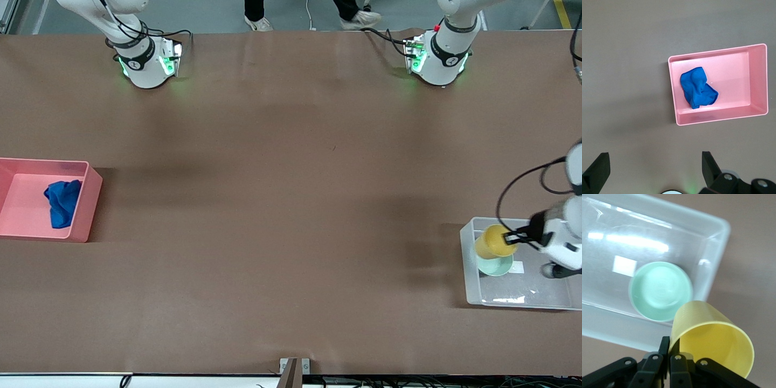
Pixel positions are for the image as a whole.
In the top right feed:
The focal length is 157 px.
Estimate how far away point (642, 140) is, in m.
0.665
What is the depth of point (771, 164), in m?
0.672
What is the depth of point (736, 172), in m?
0.683
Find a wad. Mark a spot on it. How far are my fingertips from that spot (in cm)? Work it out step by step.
Where the fingertips would meet: pixel (655, 154), depth ≈ 16.4 cm
Wad: pixel (697, 87), depth ≈ 55.6 cm
Forward = object depth - fingertip depth = 55.6 - 16.4 = 39.2 cm
Right of the fingertips ≈ 12.3 cm
Down from the fingertips ≈ -9.6 cm
Total distance = √(forward² + right² + down²) = √(39.2² + 12.3² + (-9.6)²) = 42.2 cm
